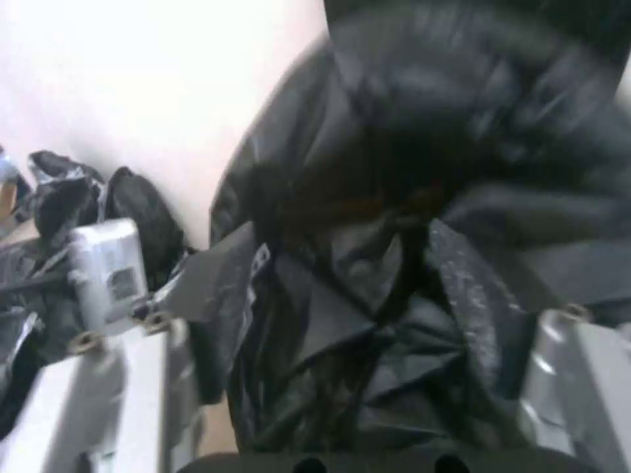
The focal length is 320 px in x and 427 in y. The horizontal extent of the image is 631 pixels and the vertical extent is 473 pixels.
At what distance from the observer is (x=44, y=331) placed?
549mm

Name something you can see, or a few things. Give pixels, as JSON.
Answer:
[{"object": "trash bag", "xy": [394, 230]}]
